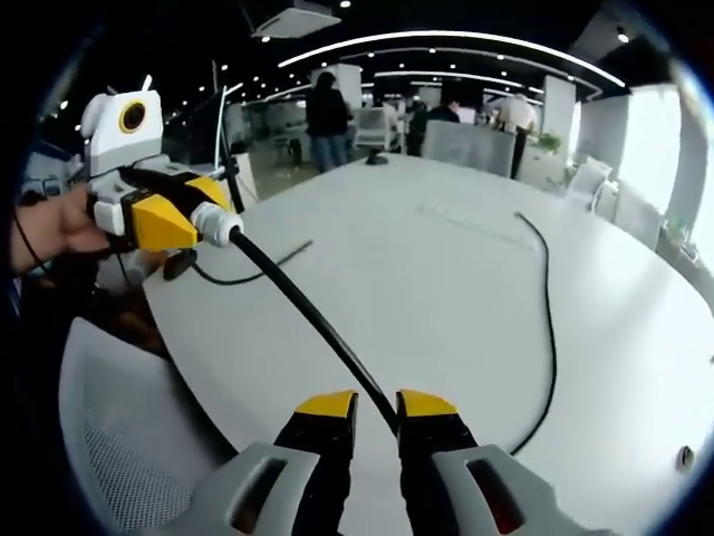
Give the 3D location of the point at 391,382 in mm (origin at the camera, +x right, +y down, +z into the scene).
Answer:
(25, 116, 242)

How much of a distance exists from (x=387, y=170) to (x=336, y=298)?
27.62 inches

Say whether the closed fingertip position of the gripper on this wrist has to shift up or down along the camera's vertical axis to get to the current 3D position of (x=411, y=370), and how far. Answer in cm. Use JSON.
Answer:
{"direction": "down", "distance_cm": 4.4}

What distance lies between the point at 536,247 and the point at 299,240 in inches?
20.81

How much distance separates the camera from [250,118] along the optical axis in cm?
366.8

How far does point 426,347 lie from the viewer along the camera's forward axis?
10.81 inches

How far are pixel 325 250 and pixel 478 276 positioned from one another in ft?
0.921

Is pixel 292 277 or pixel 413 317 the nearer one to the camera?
pixel 413 317

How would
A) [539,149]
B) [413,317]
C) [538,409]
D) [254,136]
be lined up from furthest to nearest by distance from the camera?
[254,136]
[539,149]
[413,317]
[538,409]

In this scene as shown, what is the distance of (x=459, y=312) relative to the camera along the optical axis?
0.315m

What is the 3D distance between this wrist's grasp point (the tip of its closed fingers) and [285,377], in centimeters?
16.7

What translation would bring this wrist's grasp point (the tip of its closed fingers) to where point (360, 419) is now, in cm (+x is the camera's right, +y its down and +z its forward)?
(-1.1, 8.3, 8.5)

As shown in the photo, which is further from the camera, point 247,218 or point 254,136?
point 254,136

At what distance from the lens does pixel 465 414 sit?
0.673 ft

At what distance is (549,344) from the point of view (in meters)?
0.254

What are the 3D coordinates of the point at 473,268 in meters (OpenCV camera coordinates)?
(0.185, -0.016, 0.386)

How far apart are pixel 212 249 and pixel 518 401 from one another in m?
0.636

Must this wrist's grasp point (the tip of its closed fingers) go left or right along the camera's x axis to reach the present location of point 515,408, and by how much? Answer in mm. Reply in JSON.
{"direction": "right", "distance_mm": 164}

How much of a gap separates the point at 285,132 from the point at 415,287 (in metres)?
4.948

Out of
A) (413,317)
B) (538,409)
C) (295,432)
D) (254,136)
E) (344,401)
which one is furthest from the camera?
(254,136)

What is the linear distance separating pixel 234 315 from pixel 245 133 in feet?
17.085

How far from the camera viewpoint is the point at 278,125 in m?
3.932

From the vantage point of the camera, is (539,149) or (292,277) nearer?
(292,277)

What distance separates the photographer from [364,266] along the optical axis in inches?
15.74

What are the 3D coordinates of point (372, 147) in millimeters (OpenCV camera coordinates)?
(51, -1661, 2702)

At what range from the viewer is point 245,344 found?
28.0 cm

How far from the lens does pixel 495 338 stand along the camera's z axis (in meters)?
0.275
